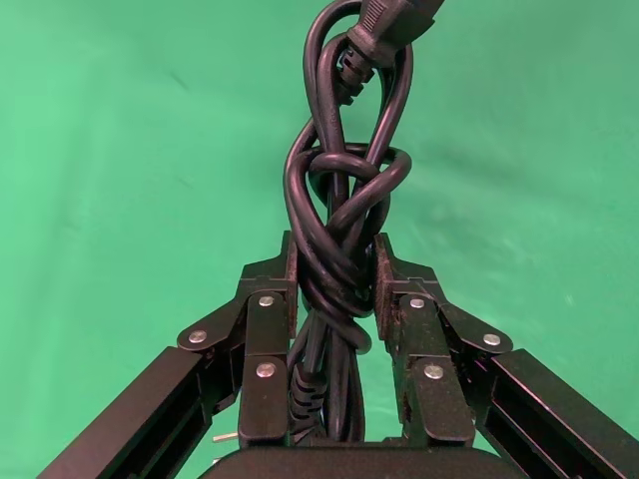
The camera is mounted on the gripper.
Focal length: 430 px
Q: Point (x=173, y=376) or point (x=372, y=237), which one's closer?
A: Point (x=173, y=376) is closest.
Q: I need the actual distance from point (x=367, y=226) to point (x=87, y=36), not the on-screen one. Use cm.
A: I get 19.3 cm.
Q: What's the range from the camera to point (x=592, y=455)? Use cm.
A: It's 8.2 cm away.
